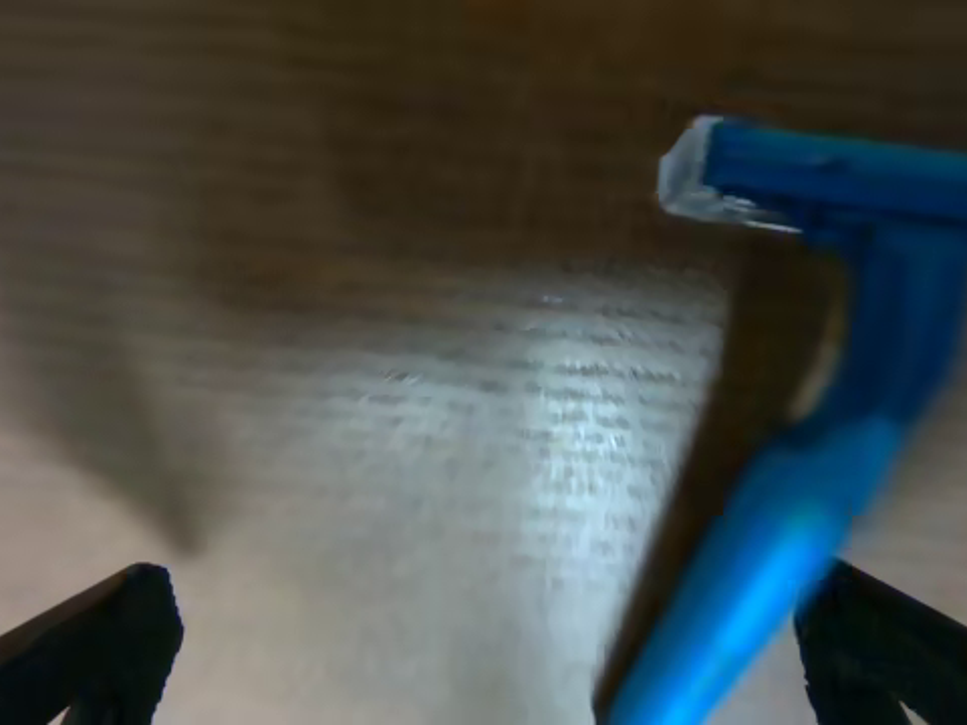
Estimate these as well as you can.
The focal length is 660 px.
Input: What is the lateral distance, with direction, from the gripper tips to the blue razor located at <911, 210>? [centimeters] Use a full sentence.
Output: The left/right displacement of the blue razor located at <911, 210> relative to the tool tip is 4.4 cm to the right.
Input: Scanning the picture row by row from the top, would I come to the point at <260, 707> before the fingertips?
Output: No.
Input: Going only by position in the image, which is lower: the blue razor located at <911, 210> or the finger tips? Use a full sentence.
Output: In the image, the finger tips appear lower than the blue razor located at <911, 210>.
